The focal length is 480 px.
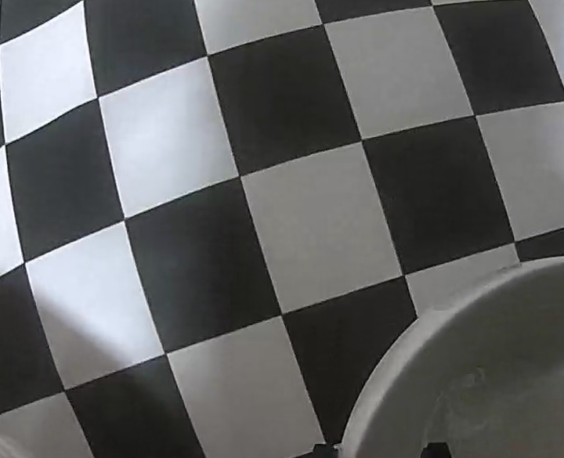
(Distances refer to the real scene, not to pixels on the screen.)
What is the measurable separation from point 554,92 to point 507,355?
0.305ft

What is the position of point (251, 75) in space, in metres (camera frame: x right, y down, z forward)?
(-0.011, -0.049, 0.148)

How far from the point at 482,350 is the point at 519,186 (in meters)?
0.06

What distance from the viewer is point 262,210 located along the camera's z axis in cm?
14.3

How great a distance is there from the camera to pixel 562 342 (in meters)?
0.12

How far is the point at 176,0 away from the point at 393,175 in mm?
97

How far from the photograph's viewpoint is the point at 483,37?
0.480 ft

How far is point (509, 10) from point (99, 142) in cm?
14.6

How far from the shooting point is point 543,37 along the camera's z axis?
0.15 m

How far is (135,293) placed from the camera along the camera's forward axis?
0.468 feet

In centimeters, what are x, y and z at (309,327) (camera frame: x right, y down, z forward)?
(0.8, 2.9, 14.0)

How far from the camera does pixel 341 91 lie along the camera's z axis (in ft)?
0.48

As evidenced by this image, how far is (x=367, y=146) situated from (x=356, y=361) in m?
0.07

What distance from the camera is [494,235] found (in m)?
0.14

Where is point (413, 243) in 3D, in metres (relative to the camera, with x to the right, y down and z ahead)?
(0.039, 0.004, 0.140)

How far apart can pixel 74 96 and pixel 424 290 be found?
0.13 metres

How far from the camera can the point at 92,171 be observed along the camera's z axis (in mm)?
147

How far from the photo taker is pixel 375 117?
0.14 metres
